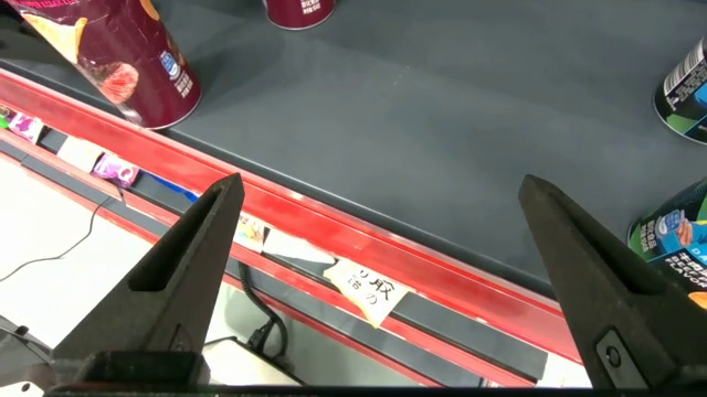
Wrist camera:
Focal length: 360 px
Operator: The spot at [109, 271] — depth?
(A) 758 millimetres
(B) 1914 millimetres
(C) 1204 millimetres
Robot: C
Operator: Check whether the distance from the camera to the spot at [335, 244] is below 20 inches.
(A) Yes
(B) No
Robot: A
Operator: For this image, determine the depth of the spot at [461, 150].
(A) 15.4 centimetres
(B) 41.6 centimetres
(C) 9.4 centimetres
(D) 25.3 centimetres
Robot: D
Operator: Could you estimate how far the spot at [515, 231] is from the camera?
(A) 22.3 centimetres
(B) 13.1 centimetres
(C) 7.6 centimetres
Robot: A
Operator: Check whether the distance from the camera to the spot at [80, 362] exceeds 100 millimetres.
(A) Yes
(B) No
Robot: B
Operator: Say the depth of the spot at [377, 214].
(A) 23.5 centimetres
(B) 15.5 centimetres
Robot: A
